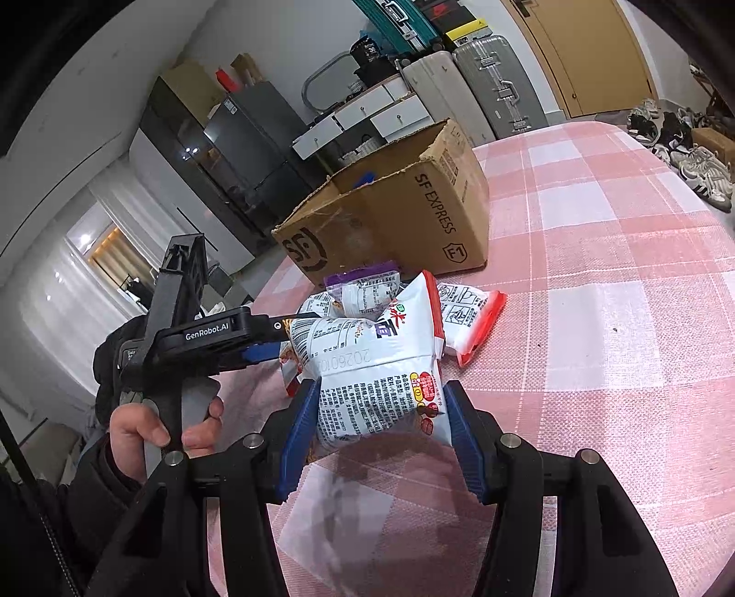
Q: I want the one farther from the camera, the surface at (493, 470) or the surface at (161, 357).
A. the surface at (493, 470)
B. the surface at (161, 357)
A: B
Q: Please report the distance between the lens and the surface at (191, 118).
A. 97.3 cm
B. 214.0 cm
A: B
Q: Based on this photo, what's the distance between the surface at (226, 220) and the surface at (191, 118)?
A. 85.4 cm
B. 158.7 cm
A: B
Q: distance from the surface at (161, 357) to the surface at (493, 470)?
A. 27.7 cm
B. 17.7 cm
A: B
